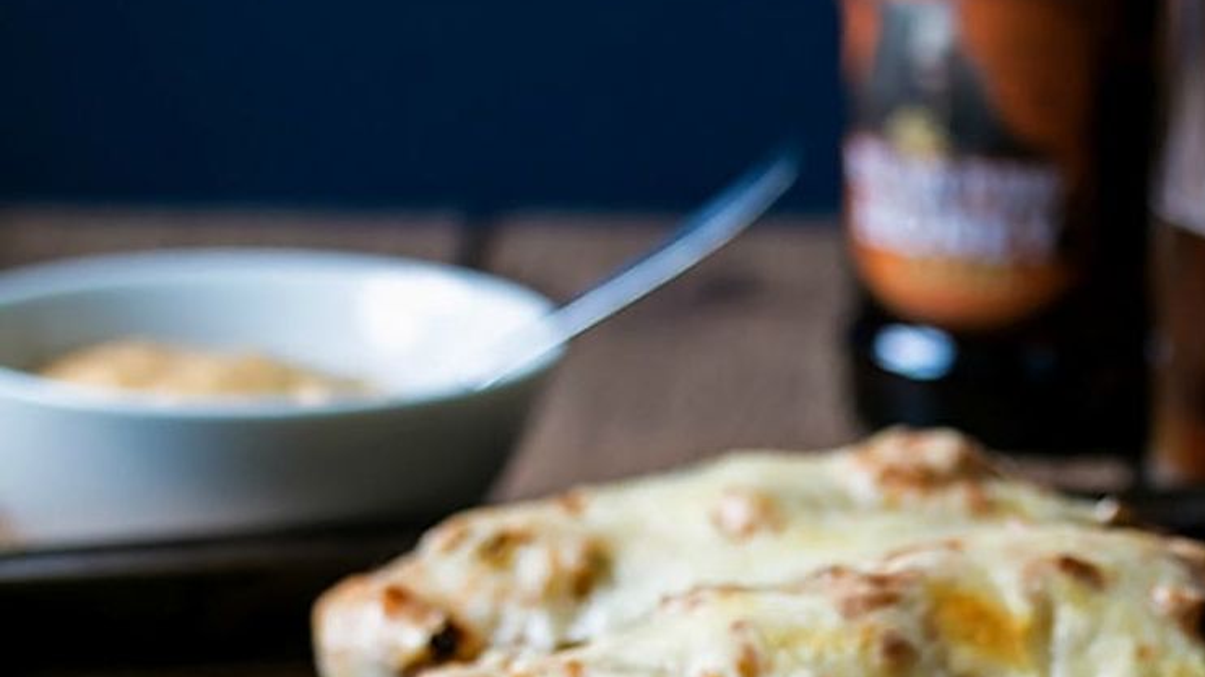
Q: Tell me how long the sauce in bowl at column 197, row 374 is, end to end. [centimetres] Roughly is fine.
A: The span of the sauce in bowl at column 197, row 374 along its longest direction is 6 centimetres.
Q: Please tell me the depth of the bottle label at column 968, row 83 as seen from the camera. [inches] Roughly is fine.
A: In this image, the depth of the bottle label at column 968, row 83 is roughly 36 inches.
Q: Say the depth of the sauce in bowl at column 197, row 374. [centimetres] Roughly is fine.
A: Measured from the camera, the sauce in bowl at column 197, row 374 is 87 centimetres away.
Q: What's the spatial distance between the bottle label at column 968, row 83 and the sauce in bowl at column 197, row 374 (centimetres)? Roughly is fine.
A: In the real scene, the bottle label at column 968, row 83 and the sauce in bowl at column 197, row 374 are separated by 15 centimetres, point to point.
